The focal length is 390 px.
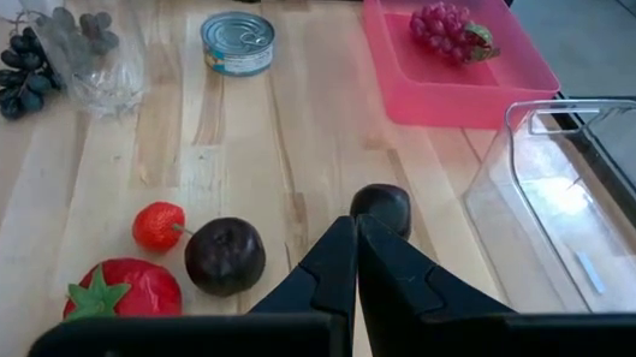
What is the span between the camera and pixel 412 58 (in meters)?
0.521

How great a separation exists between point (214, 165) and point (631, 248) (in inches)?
16.43

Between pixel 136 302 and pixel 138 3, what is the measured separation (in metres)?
0.440

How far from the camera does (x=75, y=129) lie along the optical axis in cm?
38.0

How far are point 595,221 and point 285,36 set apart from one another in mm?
421

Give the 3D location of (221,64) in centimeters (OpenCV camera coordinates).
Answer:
(-10.9, -13.0, 44.5)

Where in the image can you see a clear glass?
(101,30)

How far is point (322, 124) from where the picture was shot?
428 millimetres

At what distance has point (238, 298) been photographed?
0.995ft

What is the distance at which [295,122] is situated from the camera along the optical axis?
423 mm

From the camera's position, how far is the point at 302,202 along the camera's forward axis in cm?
36.3

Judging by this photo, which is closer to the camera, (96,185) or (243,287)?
(243,287)

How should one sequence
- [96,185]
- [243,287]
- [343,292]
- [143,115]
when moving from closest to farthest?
[343,292] → [243,287] → [96,185] → [143,115]

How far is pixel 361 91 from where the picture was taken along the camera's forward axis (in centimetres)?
46.8

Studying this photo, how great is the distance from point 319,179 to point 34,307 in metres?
0.243

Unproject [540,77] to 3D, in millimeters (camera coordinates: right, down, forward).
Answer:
(256, -116, 440)

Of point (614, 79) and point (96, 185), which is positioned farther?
point (614, 79)

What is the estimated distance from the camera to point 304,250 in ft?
1.097
